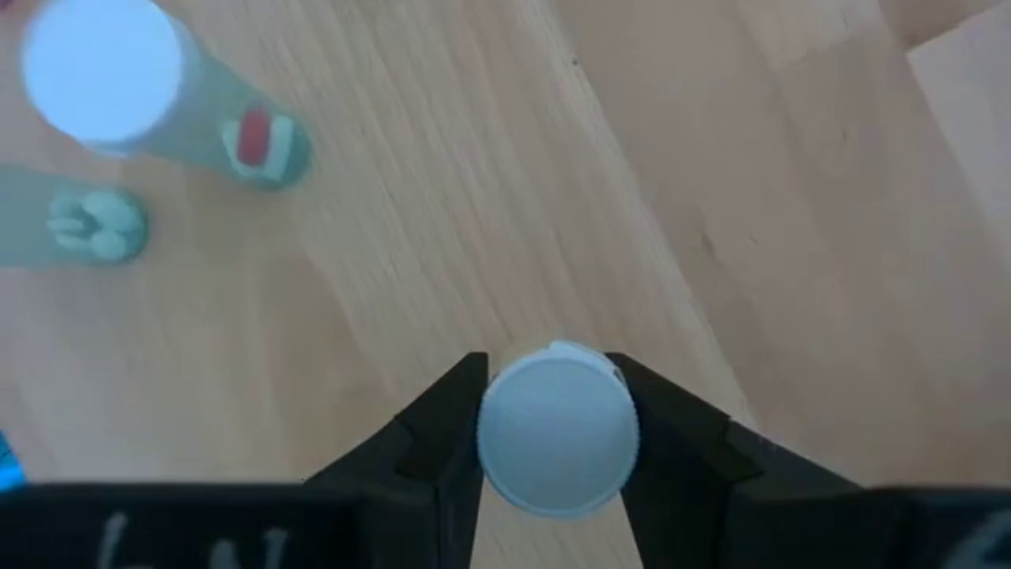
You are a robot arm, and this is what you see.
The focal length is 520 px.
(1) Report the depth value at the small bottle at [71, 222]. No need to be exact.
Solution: 0.14 m
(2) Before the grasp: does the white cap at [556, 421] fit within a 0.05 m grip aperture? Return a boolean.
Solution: true
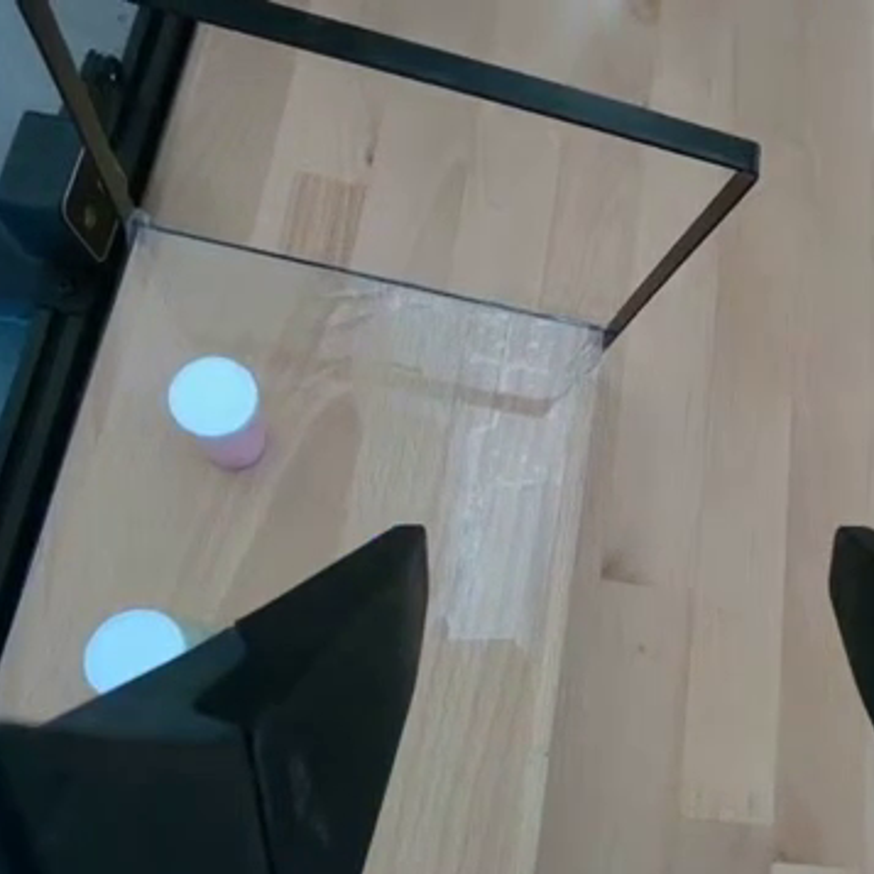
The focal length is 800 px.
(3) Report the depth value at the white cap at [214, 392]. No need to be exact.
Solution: 0.25 m
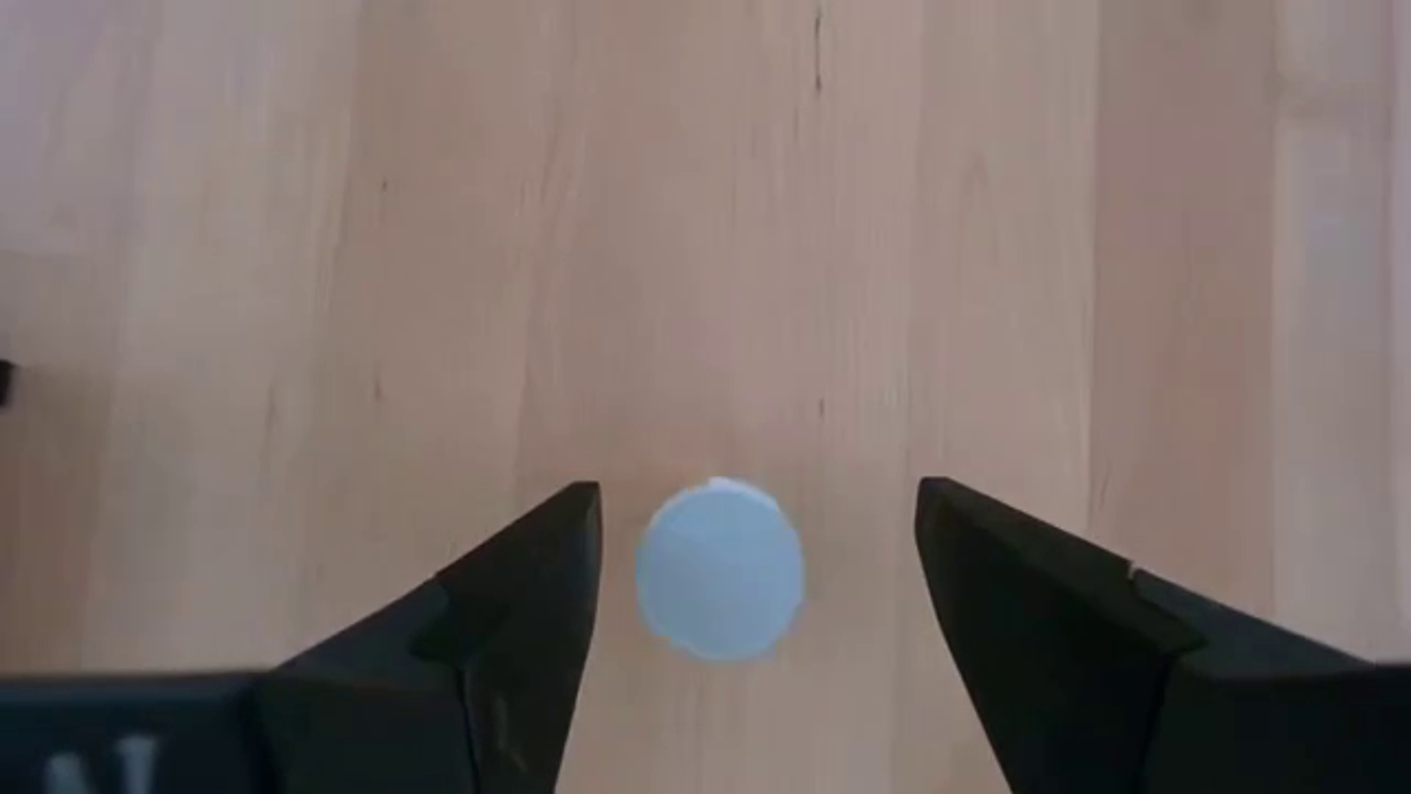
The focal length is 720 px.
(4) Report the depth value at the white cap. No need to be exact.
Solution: 0.11 m
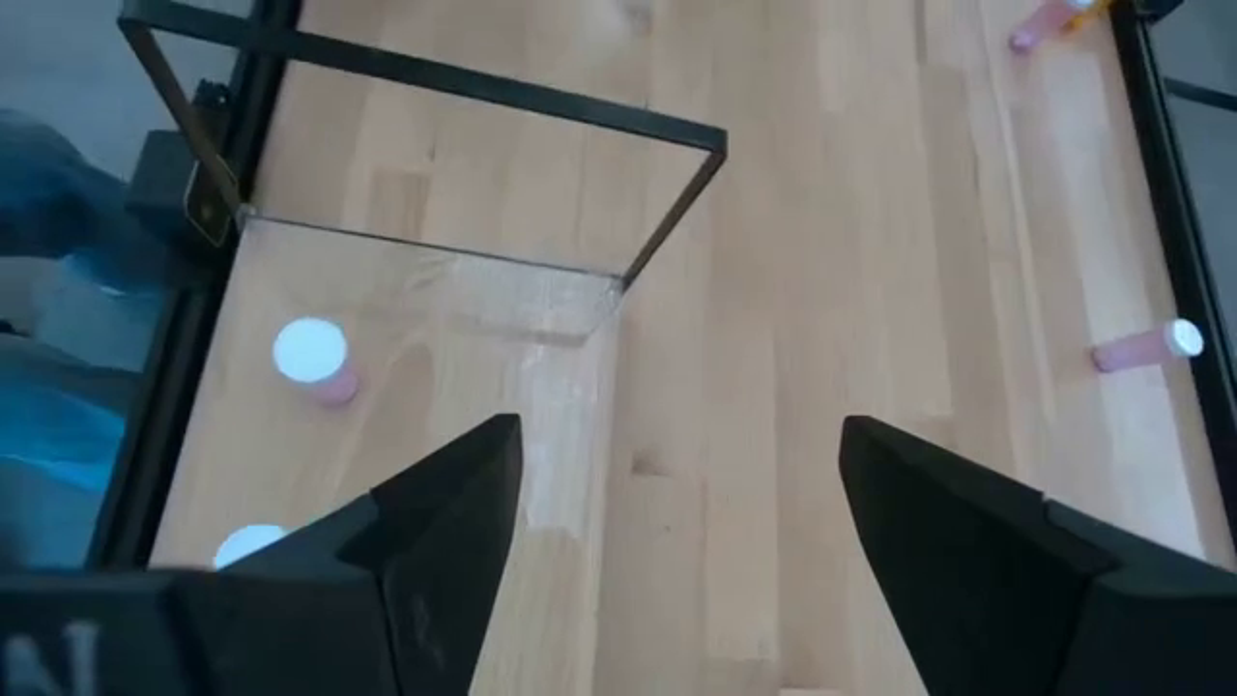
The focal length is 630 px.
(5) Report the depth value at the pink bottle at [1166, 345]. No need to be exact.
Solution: 0.44 m
